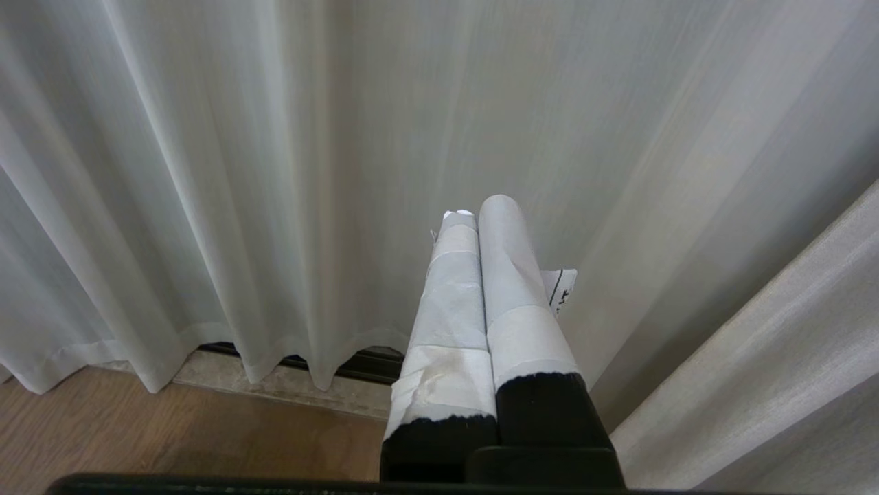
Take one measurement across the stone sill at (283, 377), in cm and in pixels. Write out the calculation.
Actual size ≈ 7.2 cm
Opposite edges: (280, 400), (286, 366)
Size in the image = √((286 − 280)² + (400 − 366)²) = 35 px
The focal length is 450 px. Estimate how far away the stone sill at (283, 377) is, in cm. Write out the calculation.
Depth = focal length × actual size ÷ size in the image = 450 × 7.2 ÷ 35 = 92.6 cm
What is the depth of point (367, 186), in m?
0.649
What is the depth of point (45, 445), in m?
0.834
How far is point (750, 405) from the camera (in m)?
0.533
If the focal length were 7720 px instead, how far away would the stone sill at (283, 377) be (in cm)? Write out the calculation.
Depth = focal length × actual size ÷ size in the image = 7720 × 7.2 ÷ 35 = 1588.1 cm
